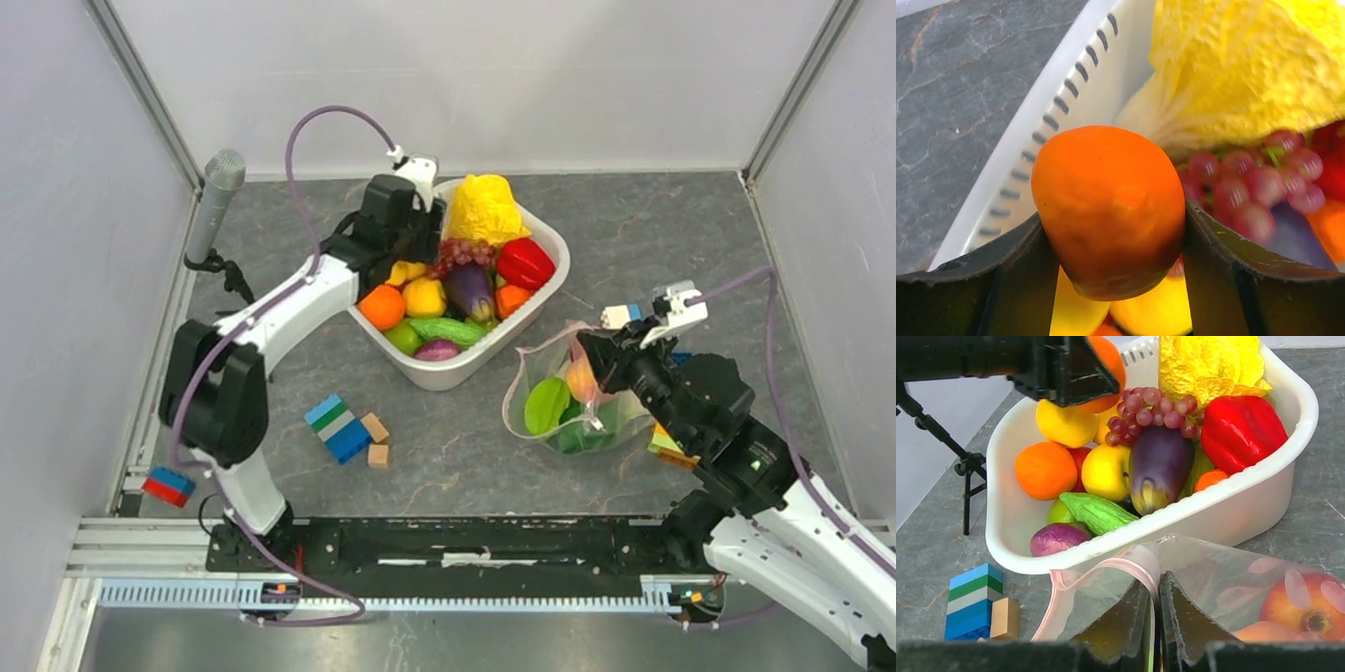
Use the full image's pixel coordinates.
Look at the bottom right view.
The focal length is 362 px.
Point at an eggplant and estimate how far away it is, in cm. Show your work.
Location: (1158, 461)
Endpoints: (1130, 470), (1190, 470)
Size in the image = 1190 - 1130 = 60 px
Actual size ≈ 6.4 cm
Distance = focal length * actual size / size in the image = 362 * 6.4 / 60 = 38.6 cm
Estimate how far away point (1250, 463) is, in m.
0.333
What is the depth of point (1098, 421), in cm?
46.0
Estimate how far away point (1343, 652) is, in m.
0.033
